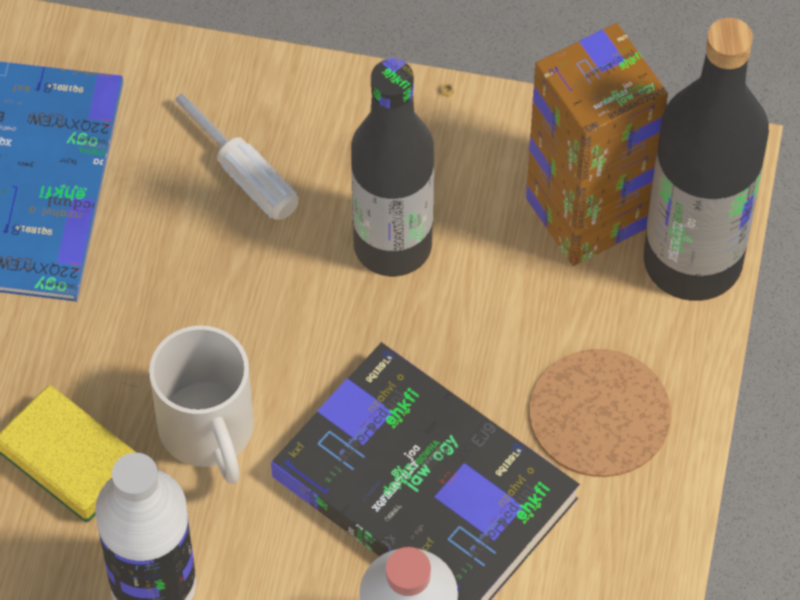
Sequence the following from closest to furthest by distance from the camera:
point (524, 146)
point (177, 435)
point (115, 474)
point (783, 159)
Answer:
1. point (115, 474)
2. point (177, 435)
3. point (524, 146)
4. point (783, 159)

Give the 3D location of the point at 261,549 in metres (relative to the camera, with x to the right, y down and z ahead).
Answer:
(-0.099, 0.179, 2.264)

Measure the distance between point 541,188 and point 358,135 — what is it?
0.575 feet

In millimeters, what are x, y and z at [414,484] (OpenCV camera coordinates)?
(10, 132, 2261)

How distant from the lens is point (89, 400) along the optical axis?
2.321 m

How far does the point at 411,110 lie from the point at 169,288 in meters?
0.270

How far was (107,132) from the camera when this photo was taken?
242.1 cm

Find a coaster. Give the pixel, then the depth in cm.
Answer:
[600, 413], 231.2 cm

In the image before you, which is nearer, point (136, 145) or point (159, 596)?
point (159, 596)

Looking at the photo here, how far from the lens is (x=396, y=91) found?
217.7 cm

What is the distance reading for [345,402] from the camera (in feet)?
7.522

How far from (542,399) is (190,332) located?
0.267 meters

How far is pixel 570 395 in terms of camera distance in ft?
7.607

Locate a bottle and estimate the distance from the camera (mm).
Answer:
(707,173), 2200 mm

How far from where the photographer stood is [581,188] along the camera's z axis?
2.274 metres

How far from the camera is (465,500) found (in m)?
2.255

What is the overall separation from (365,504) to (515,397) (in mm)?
149

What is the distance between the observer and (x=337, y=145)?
2.427m

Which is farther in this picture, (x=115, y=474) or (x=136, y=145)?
(x=136, y=145)
